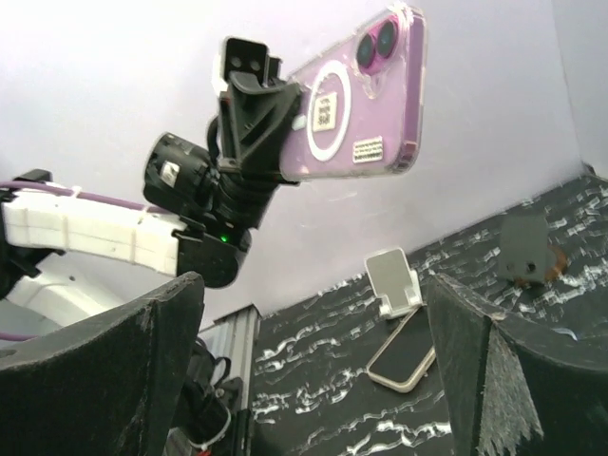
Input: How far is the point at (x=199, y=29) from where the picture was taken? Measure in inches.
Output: roughly 26.8 in
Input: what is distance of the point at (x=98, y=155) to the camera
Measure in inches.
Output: roughly 29.6 in
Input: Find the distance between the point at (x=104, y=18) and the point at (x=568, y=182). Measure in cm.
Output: roughly 86.5 cm
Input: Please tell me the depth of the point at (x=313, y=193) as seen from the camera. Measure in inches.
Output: roughly 31.3 in
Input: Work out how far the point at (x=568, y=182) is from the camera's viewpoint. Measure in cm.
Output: roughly 75.7 cm
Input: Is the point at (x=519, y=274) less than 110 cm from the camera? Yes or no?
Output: yes
